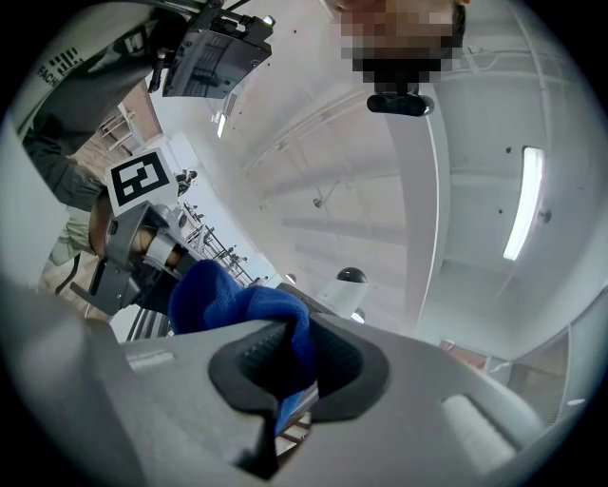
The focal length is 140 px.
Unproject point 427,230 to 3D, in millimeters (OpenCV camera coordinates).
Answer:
(817, -70, 792)

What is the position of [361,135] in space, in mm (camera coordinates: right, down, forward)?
(867, -1626, 1834)

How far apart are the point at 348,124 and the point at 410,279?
230.5cm

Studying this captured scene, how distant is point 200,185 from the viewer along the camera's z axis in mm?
4220

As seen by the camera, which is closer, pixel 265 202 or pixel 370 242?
pixel 370 242

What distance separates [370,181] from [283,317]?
8.760ft

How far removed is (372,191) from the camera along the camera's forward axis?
2348 mm

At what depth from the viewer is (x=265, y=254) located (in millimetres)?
5351

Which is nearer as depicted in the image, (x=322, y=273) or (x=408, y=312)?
(x=408, y=312)

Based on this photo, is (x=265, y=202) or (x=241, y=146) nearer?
(x=241, y=146)

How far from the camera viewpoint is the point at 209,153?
141.73 inches

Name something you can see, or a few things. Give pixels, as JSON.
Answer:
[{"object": "cloth", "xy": [234, 299]}]

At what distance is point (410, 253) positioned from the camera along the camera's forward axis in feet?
3.245

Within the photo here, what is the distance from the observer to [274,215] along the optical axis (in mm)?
5017

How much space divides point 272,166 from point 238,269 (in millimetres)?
3812

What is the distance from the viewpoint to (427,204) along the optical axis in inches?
27.39

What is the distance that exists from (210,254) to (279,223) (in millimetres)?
2816

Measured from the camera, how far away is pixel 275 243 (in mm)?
5319
